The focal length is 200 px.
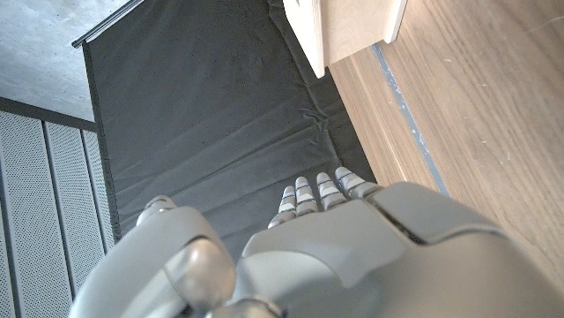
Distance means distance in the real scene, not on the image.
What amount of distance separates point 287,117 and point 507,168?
0.47 m

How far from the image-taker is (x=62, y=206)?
1.10m

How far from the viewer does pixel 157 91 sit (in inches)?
27.83

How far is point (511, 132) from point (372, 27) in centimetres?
17.0

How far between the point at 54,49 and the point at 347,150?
4.429ft

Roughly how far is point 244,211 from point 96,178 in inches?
53.07

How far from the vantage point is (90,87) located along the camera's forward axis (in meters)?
0.78

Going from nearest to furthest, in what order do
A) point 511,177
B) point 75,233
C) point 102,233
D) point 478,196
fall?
1. point 511,177
2. point 478,196
3. point 75,233
4. point 102,233

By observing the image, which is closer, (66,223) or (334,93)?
(334,93)

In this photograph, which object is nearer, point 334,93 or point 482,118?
point 482,118

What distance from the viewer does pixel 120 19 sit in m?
0.79

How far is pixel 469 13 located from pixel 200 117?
64.6 cm

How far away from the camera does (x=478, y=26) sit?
0.527 feet

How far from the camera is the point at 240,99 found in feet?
2.08

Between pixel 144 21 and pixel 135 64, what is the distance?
0.538ft

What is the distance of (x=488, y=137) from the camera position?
18.6cm

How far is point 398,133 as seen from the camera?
342mm

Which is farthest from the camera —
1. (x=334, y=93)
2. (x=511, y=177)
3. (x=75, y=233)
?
(x=75, y=233)

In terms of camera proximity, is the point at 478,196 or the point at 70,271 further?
the point at 70,271

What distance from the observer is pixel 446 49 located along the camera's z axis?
19.5cm

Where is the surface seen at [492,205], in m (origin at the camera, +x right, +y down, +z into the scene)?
(0.231, 0.040, 0.211)

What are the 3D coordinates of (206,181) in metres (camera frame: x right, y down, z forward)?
(-0.226, 0.050, 0.623)

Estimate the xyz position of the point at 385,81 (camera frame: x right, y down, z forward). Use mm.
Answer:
(176, -124, 321)
